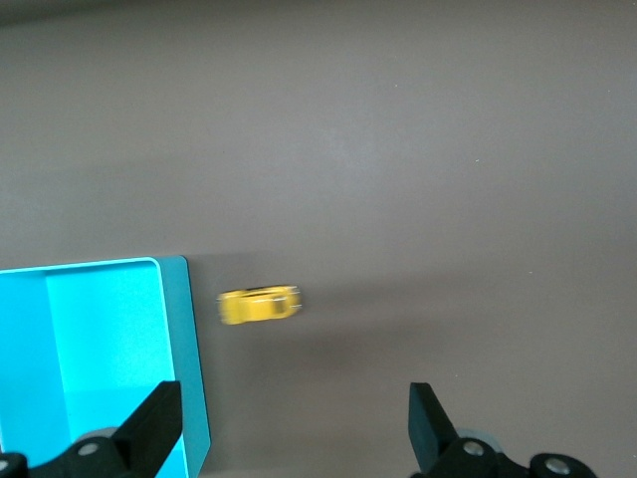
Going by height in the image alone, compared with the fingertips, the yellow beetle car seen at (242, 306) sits higher.
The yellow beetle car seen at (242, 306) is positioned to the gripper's left.
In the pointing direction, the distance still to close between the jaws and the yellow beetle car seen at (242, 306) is 0.337 m.
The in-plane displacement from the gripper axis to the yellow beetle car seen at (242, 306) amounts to 0.094 m left and 0.050 m down.
